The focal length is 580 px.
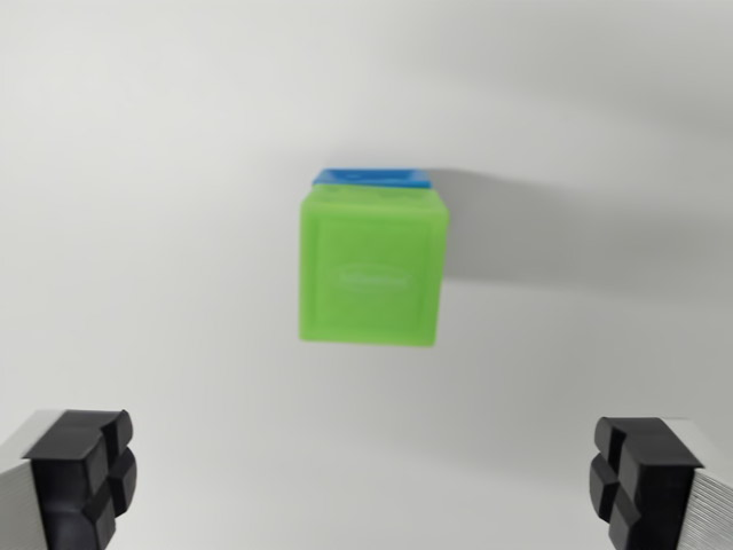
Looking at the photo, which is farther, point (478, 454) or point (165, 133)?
point (478, 454)

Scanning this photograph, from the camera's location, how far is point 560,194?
31.4cm

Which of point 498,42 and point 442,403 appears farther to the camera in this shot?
point 442,403

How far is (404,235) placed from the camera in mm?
212

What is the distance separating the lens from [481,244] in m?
0.322

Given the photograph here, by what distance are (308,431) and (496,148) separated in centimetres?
20.0

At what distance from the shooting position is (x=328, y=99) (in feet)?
0.990

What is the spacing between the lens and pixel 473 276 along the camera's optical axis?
1.074ft

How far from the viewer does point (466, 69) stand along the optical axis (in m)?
0.297

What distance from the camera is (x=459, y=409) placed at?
0.351m

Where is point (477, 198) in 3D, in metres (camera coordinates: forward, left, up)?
(0.315, -0.055, 0.042)

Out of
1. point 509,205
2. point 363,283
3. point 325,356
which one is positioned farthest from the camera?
point 325,356

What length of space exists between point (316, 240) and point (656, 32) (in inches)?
8.25

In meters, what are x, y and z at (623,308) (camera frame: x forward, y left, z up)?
(0.332, -0.141, -0.018)

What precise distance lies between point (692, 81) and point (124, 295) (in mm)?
326

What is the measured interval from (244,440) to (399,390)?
0.332 feet

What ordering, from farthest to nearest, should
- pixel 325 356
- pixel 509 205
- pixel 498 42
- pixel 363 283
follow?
pixel 325 356
pixel 509 205
pixel 498 42
pixel 363 283

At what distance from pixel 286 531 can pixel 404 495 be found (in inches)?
3.18

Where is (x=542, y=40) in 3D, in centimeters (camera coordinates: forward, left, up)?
(29.3, -8.4, 11.8)

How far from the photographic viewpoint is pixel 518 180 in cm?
31.2

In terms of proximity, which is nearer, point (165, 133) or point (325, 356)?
point (165, 133)

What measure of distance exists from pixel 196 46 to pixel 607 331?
272 millimetres

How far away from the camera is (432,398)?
35.0 cm
